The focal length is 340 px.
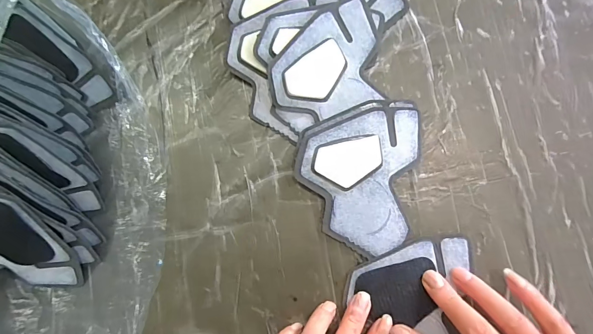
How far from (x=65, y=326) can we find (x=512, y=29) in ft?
1.51

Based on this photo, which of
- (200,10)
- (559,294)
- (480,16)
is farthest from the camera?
(200,10)

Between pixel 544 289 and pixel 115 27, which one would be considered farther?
pixel 115 27

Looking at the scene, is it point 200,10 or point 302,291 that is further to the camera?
point 200,10

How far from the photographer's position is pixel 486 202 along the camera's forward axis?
0.908ft

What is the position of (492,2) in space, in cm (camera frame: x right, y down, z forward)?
(16.4, -13.7, 28.8)

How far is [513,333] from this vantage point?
23.2 cm

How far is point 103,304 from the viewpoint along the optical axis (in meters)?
0.31

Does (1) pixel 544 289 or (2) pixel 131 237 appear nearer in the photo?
(1) pixel 544 289

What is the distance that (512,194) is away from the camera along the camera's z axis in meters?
0.27

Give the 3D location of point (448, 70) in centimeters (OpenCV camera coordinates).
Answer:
(12.8, -8.1, 29.0)

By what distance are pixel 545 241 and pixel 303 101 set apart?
0.726 ft

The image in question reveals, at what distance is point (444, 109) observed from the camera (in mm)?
288

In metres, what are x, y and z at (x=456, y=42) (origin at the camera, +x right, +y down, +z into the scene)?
(0.135, -0.105, 0.291)

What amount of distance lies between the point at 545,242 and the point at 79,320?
39.7 cm

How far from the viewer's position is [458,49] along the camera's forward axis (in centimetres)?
28.9

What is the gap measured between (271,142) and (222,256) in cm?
10.8

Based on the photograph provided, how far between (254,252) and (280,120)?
0.12 meters

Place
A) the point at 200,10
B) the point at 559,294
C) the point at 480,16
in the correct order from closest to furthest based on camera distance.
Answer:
1. the point at 559,294
2. the point at 480,16
3. the point at 200,10

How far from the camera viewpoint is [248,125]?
312 mm

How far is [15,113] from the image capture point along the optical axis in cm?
27.7

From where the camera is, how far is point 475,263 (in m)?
0.27

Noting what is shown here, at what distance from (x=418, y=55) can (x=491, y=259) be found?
0.579ft
